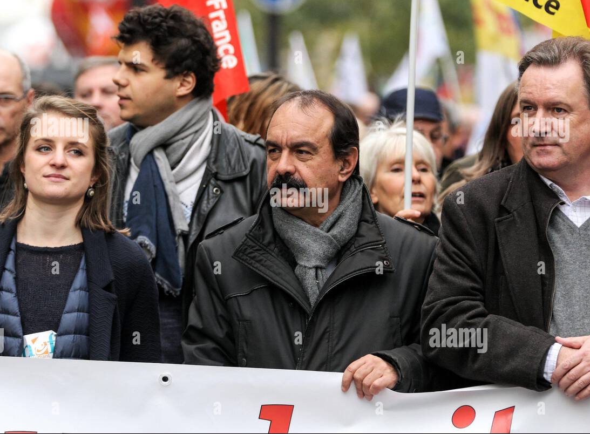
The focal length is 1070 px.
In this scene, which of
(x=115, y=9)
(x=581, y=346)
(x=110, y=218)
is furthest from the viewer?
(x=115, y=9)

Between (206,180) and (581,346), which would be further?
(206,180)

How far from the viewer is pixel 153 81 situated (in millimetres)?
6109

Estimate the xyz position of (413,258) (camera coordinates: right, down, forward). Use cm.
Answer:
(49, 17, 442)

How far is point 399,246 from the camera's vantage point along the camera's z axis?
14.6 ft

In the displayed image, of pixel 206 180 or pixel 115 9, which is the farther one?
pixel 115 9

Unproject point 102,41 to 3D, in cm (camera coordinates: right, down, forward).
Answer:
(-238, -217, 1325)

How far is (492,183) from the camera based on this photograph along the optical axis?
4.26 metres

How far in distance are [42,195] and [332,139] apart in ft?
4.19

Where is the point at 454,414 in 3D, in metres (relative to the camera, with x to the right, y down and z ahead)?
(0.62, 0.77, 4.14)

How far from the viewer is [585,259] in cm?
406

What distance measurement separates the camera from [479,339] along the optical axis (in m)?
4.00

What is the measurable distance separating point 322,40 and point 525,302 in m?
38.6

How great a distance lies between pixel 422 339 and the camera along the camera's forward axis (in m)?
4.14

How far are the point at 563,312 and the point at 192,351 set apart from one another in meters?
1.48

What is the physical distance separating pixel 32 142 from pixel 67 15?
391 inches

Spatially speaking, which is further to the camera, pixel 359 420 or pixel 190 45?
pixel 190 45

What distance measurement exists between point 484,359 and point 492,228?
0.52 m

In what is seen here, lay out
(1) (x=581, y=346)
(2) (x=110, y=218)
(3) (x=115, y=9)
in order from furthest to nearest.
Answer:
(3) (x=115, y=9), (2) (x=110, y=218), (1) (x=581, y=346)

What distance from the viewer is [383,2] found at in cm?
3838

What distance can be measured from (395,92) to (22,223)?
4.34 metres

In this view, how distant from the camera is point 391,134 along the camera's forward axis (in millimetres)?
6403

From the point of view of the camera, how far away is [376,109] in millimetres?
18522
